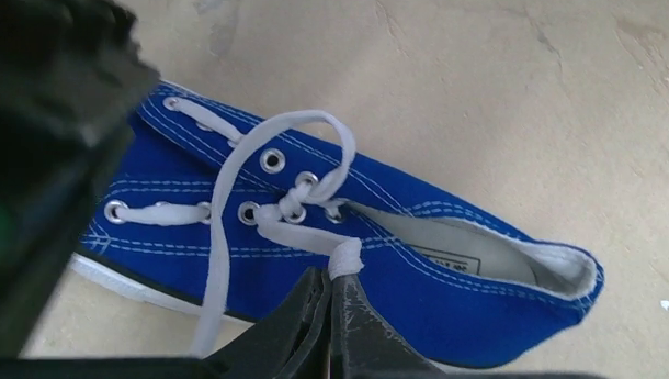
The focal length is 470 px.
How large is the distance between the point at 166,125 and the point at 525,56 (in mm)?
207

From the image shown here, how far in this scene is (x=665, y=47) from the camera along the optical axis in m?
0.291

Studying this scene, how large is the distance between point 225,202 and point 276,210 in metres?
0.020

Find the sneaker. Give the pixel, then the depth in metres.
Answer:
[456, 299], 0.184 metres

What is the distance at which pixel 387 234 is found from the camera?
0.623 ft

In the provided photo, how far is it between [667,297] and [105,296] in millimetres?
281

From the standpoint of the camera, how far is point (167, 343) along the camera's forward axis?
0.683 feet

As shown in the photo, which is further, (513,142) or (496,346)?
(513,142)

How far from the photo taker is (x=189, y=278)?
0.623ft

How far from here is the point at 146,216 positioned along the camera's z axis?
0.611 feet

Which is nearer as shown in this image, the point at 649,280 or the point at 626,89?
the point at 649,280

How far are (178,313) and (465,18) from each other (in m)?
0.226

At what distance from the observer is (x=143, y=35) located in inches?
9.93

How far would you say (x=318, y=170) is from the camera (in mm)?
182

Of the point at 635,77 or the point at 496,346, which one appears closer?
the point at 496,346

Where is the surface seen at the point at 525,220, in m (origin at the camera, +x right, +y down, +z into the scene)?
(0.102, 0.016, 0.245)

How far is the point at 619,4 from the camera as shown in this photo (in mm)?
297

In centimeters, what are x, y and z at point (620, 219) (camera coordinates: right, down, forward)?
(15.8, 1.6, 25.1)
